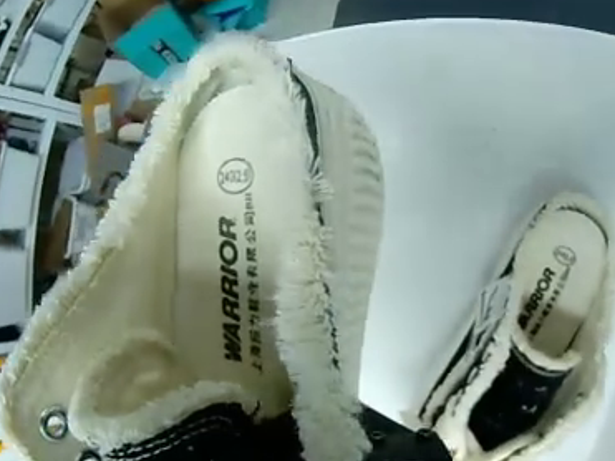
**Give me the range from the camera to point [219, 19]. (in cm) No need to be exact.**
I'd say 139 cm.

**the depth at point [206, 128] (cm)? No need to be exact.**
Somewhere near 11 cm.

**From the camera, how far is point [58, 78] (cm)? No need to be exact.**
Its depth is about 132 cm.

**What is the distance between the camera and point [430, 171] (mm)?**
I'd estimate 275 mm.

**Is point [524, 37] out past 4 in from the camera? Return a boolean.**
True

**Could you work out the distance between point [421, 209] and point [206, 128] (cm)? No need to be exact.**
~21 cm

